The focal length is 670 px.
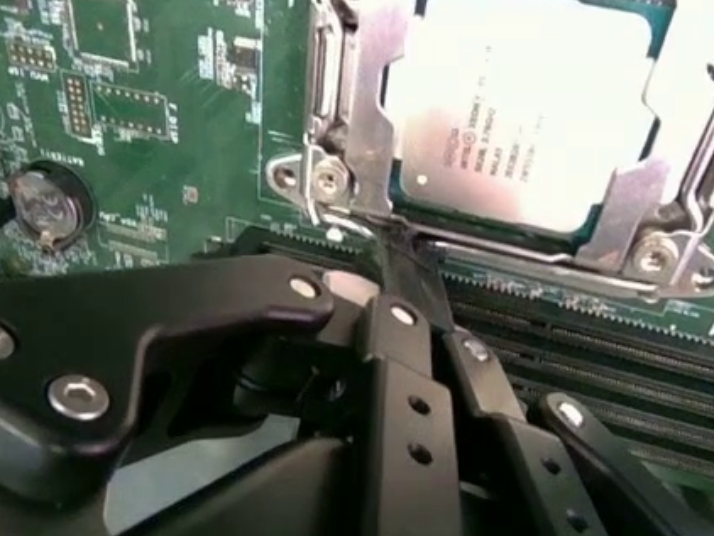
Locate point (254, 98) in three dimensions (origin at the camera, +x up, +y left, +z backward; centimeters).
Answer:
(3.7, 2.3, -14.9)

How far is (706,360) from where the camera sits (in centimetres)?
14.8

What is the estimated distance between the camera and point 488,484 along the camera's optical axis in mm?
97

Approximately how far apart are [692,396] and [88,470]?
5.33 inches

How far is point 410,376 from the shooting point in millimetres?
100

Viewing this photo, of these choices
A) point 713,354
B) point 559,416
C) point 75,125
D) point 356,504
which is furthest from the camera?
point 75,125

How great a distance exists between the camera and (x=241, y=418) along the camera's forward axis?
0.368 feet

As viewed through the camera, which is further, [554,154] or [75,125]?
[75,125]

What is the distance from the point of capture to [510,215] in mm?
137

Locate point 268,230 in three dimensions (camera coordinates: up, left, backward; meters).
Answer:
(0.009, 0.022, -0.167)

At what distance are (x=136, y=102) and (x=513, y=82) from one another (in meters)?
0.088

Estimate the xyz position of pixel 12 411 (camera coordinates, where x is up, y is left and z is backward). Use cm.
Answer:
(-1.5, 3.5, -6.6)

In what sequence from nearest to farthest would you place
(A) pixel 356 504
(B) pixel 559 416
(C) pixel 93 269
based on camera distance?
1. (A) pixel 356 504
2. (B) pixel 559 416
3. (C) pixel 93 269

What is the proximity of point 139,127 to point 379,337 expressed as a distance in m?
0.090

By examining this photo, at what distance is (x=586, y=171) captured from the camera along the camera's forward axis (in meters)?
0.129

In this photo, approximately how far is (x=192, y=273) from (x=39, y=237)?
0.103m

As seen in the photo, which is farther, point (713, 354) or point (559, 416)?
point (713, 354)

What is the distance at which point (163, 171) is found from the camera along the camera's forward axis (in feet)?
0.549

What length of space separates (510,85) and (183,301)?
0.071 m

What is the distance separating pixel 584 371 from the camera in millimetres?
160

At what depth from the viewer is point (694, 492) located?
0.172 m

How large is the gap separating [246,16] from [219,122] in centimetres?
2.6
